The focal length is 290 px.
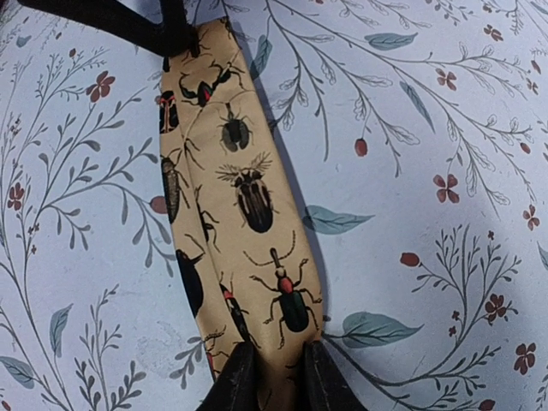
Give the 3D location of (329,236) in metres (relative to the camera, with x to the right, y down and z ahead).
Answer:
(0.020, 0.012, 0.107)

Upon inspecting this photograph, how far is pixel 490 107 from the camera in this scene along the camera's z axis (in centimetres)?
12.1

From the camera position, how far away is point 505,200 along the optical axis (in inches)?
4.26

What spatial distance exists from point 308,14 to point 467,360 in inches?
7.33

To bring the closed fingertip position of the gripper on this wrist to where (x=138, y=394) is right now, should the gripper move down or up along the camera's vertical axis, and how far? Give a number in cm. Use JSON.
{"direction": "down", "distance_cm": 2.6}

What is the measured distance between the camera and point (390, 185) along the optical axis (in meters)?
0.112

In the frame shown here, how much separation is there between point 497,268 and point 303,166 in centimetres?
9.8

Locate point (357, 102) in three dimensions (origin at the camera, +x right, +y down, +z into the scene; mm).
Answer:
(37, -45, 122)

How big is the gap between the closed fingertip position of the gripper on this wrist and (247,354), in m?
0.015

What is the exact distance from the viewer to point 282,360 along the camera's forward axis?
3.41 inches

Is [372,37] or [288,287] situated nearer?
[288,287]

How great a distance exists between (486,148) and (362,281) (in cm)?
9.1

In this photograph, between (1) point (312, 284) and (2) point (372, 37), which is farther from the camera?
(2) point (372, 37)

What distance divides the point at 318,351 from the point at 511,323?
0.310 ft

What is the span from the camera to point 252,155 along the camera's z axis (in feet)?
0.346

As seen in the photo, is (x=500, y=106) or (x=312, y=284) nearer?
(x=312, y=284)

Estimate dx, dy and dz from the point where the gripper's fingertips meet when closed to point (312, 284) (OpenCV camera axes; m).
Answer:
(0.011, -0.025, 0.002)

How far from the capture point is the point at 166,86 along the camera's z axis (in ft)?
0.395

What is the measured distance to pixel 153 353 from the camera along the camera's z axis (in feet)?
0.319

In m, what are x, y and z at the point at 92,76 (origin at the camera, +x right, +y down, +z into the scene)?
(-0.104, -0.072, 0.133)

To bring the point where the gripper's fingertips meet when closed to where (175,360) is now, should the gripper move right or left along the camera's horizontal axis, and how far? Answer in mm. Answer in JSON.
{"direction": "left", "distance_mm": 40}

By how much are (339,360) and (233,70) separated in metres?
0.123

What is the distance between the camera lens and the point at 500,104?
0.399 ft

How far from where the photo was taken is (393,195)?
0.111 metres

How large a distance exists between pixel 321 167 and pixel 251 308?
0.060 m
